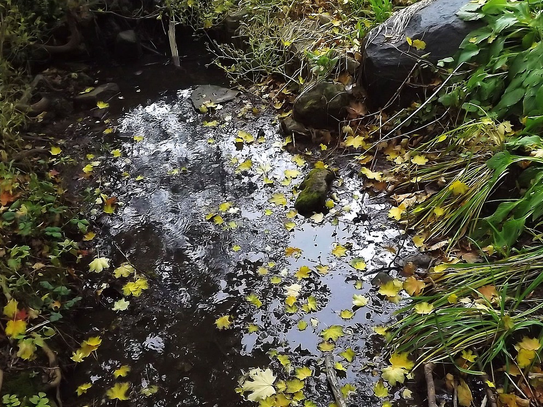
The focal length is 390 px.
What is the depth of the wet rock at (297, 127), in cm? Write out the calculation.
Endpoints: (284, 118), (309, 136)
True size ≈ 33.9 cm
Apparent size = √((309 − 284)² + (136 − 118)²) = 31 px
Depth = focal length × true size / apparent size = 390 × 33.9 / 31 = 426.5 cm
